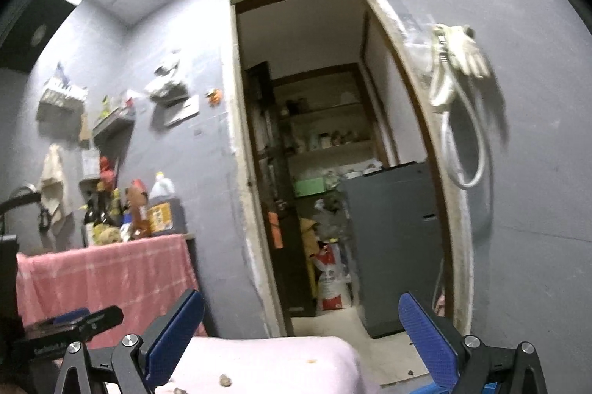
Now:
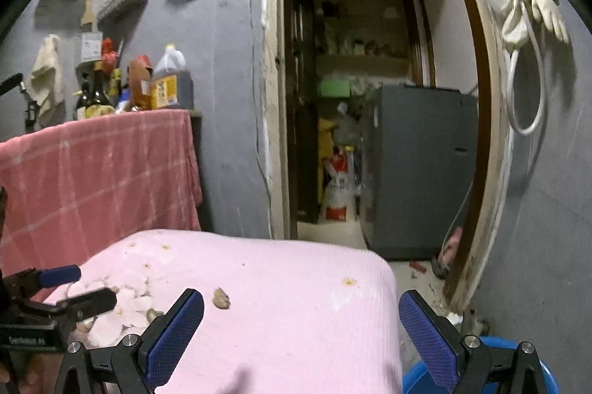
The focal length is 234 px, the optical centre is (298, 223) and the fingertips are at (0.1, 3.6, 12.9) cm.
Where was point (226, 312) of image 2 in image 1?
[228, 388]
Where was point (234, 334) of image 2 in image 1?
out of view
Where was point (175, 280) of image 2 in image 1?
[189, 371]
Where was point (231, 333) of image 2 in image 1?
out of view
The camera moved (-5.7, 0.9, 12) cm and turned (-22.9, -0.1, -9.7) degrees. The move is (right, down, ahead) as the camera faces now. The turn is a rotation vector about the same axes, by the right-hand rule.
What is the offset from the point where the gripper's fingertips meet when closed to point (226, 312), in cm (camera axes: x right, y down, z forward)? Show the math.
In image 1: (228, 388)
Lens distortion: too large to triangulate
Depth ≈ 20.9 cm
Right of the camera ≈ -7.1 cm
Down from the camera ≈ 8.7 cm
Offset = (right, down, depth) - fingertips = (-7.1, 8.7, 20.9) - (0.1, 3.6, 12.9) = (-7.2, 5.1, 8.0) cm
Between the fingers? no
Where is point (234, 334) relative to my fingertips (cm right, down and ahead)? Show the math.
In image 1: out of view, so can't triangulate
Depth ≈ 18.4 cm
Right of the camera ≈ -5.6 cm
Down from the camera ≈ 9.8 cm
Offset = (right, down, depth) - fingertips = (-5.6, 9.8, 18.4) - (0.1, 3.6, 12.9) = (-5.7, 6.2, 5.5) cm
Between the fingers? no
